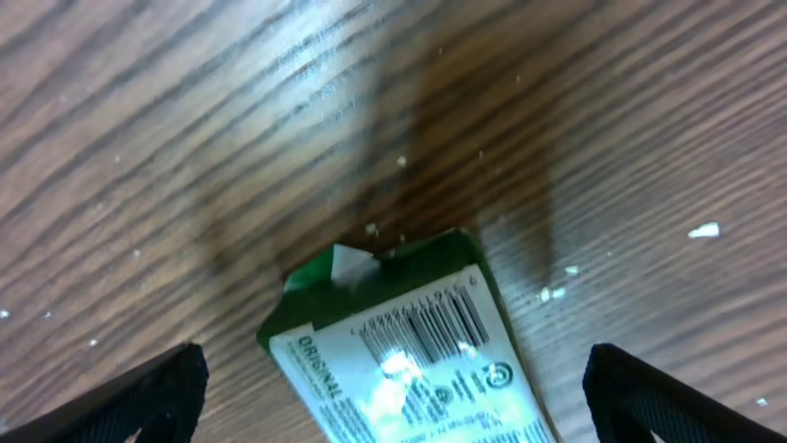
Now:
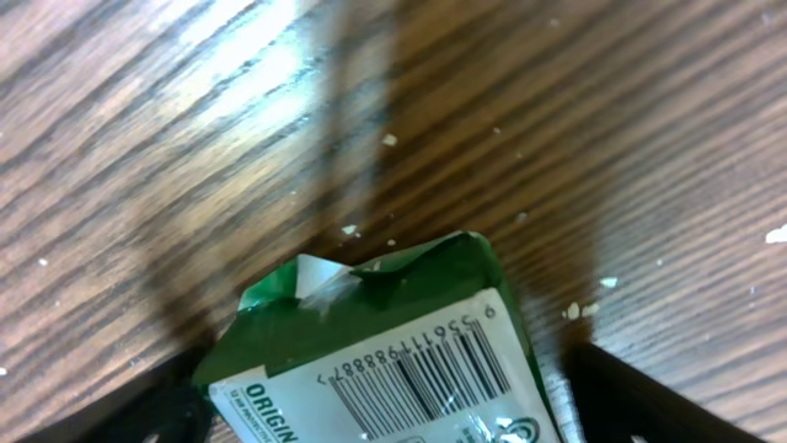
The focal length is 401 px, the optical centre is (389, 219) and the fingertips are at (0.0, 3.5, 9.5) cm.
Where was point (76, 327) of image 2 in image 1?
[155, 306]
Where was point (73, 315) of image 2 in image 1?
[154, 296]
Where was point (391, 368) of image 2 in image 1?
[404, 323]
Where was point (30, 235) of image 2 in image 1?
[129, 232]
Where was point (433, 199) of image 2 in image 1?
[434, 206]
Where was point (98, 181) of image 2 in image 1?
[184, 191]
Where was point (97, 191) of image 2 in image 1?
[183, 198]
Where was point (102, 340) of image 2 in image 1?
[174, 316]
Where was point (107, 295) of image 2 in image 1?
[181, 280]
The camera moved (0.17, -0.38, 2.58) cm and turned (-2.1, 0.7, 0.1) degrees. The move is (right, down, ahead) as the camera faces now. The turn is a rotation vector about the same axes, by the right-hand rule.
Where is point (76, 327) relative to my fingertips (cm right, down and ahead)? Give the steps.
Same point in image 1: (155, 306)
Lens distortion: small
With the camera's turn undone = (155, 306) rotated by (2.1, -0.7, -0.1) degrees = (150, 292)
Parallax in x = 150 - 76 = 74 px
Pixels from centre = 150 - 389 = -239 px
Depth = (focal length * move right - pixels from centre * move ahead) / parallax = (401 * 0.17 - (-239) * 2.58) / 74 = (68.17 - (-616.62)) / 74 = 684.79 / 74 = 9.3 cm
Right of the camera = (x - centre x) * depth / focal length = (76 - 389) * 9.3 / 401 = -7.3 cm
Down from the camera = (y - centre y) * depth / focal length = (327 - 219) * 9.3 / 401 = 2.5 cm
From the fingertips = (right, down, depth) - fingertips = (-7.3, 2.5, 9.3) - (0.0, 3.5, 9.5) = (-7.3, -1.0, -0.2) cm
Between the fingers? no
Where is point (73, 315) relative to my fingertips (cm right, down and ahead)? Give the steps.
Same point in image 1: (154, 296)
Lens distortion: small
With the camera's turn undone = (154, 296) rotated by (2.1, -0.7, -0.1) degrees = (149, 282)
Parallax in x = 149 - 73 = 76 px
Pixels from centre = 149 - 389 = -240 px
Depth = (focal length * move right - pixels from centre * move ahead) / parallax = (401 * 0.17 - (-240) * 2.58) / 76 = (68.17 - (-619.2)) / 76 = 687.37 / 76 = 9.0 cm
Right of the camera ~ -7.3 cm
Down from the camera ~ 2.2 cm
From the fingertips = (right, down, depth) - fingertips = (-7.3, 2.2, 9.0) - (0.0, 3.5, 9.5) = (-7.3, -1.3, -0.5) cm
Between the fingers? no
